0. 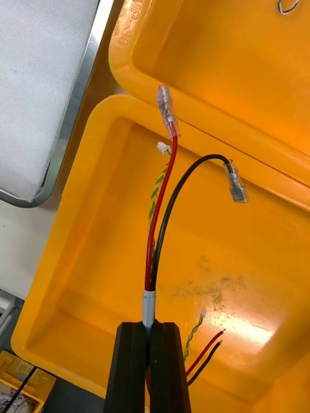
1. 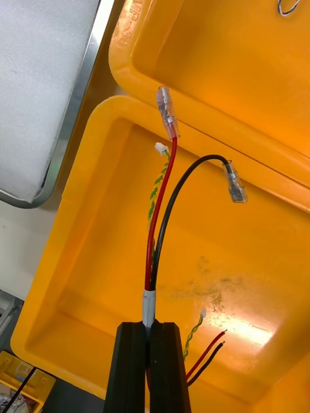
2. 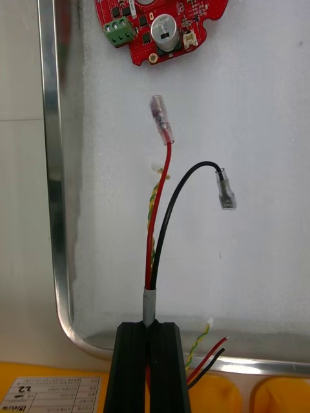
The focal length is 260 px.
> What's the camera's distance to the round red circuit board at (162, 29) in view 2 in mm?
152 millimeters
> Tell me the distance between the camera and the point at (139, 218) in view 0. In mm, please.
273 millimeters
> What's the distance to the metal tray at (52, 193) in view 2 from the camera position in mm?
174 millimeters
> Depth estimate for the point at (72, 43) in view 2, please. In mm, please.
178 millimeters
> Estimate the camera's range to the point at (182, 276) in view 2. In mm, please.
194 millimeters
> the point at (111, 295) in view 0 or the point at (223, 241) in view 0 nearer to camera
the point at (223, 241) in view 0
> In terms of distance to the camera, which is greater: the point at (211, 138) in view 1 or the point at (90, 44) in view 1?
the point at (90, 44) in view 1
